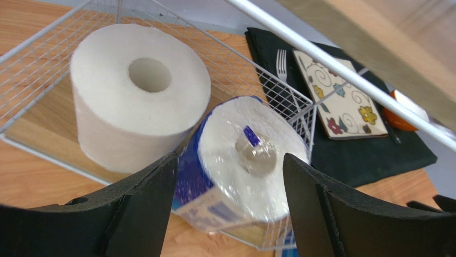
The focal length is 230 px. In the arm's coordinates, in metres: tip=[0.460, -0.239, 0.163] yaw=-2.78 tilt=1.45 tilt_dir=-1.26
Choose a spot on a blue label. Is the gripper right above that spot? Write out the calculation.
Blue label: pixel (252, 136)
Where the gripper would land: (230, 160)
Gap right in the image ~ 0.029 m
Gap up in the image ~ 0.037 m
Image right, in the arm's axes = (cos(yaw), sin(yaw)) = (cos(-2.78), sin(-2.78)) = (-0.935, -0.354)
Image up, in the arm's axes = (-sin(yaw), cos(yaw)) = (0.354, -0.935)
Move = gap right * image right + gap up * image up = 0.029 * (-0.935, -0.354) + 0.037 * (0.354, -0.935) = (-0.014, -0.045) m
Target = tip + move = (0.460, -0.239) + (-0.014, -0.045) = (0.446, -0.284) m
Length of the move = sqrt((-0.014)**2 + (-0.045)**2) = 0.047 m
Lined up (within 0.02 m)? 0.047 >= 0.02, so no
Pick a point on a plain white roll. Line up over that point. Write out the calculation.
Plain white roll: pixel (139, 91)
Where the gripper would land: (230, 160)
Gap right in the image ~ -0.066 m
Gap up in the image ~ 0.056 m
Image right, in the arm's axes = (cos(yaw), sin(yaw)) = (cos(-2.78), sin(-2.78)) = (-0.935, -0.354)
Image up, in the arm's axes = (-sin(yaw), cos(yaw)) = (0.354, -0.935)
Move = gap right * image right + gap up * image up = -0.066 * (-0.935, -0.354) + 0.056 * (0.354, -0.935) = (0.082, -0.029) m
Target = tip + move = (0.460, -0.239) + (0.082, -0.029) = (0.542, -0.268) m
Length of the move = sqrt(0.082**2 + (-0.029)**2) = 0.087 m
Lined up before the move (within 0.02 m)? 0.087 >= 0.02, so no
